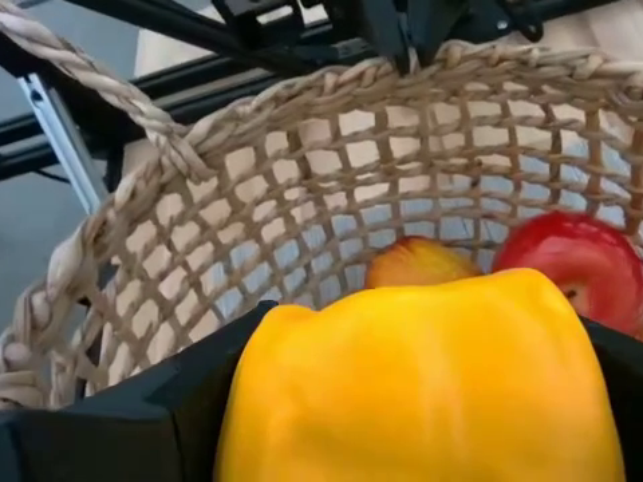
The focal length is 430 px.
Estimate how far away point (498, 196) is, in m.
0.272
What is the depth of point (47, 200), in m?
1.612
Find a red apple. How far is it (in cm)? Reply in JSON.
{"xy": [567, 245], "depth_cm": 21.4}
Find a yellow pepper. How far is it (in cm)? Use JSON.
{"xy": [421, 383], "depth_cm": 6.8}
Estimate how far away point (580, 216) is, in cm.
22.5
